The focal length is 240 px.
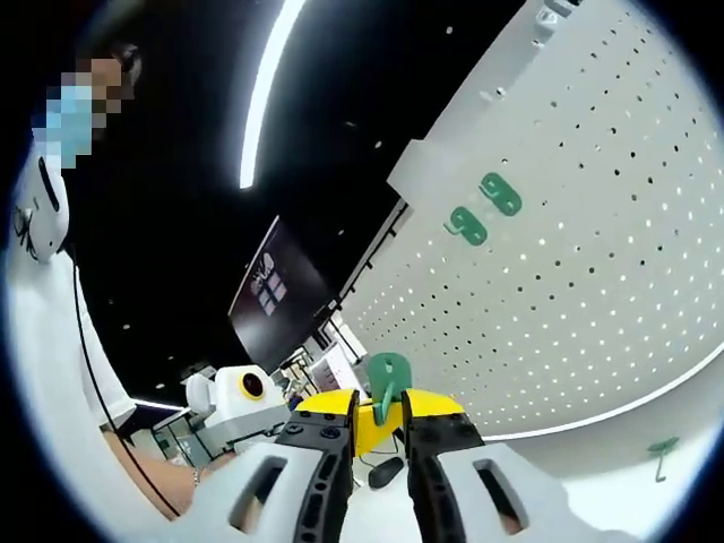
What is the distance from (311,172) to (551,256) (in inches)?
106.52

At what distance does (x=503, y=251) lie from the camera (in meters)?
0.215

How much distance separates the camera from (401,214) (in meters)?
3.764

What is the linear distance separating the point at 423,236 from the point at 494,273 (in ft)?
0.309

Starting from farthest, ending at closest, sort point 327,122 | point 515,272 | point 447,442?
point 327,122 → point 515,272 → point 447,442

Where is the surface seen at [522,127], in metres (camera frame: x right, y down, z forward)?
(0.128, -0.132, 0.151)

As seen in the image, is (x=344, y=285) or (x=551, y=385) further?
(x=344, y=285)

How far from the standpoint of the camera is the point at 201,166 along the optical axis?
4.940ft

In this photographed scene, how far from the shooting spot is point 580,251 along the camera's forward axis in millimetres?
156

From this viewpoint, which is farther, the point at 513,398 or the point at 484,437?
the point at 484,437

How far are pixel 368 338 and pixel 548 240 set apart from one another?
0.367 meters

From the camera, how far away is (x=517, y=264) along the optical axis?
209mm

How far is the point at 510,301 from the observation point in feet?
0.749

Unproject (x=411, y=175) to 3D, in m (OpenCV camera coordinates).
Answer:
(0.448, -1.314, 2.877)

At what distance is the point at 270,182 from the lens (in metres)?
2.247

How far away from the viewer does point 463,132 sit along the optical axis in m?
2.251

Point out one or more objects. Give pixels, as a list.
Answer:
- loose green hook (662, 449)
- mounting plate (588, 306)

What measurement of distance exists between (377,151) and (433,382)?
2851mm
